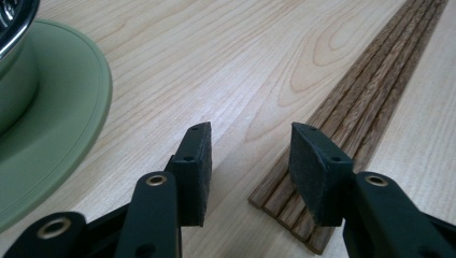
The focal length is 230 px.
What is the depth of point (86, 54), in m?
0.148
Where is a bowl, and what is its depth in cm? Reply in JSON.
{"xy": [19, 80], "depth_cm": 11.0}
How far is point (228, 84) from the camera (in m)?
0.145
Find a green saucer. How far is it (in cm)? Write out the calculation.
Location: (46, 143)
Edge pixels: (15, 123), (92, 143)
Apparent span = √((92 - 15)² + (143 - 123)²) = 80 px
Real span ≈ 4.1 cm
Depth = focal length × real span / apparent span = 230 × 4.1 / 80 = 11.8 cm
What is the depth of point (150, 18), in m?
0.176
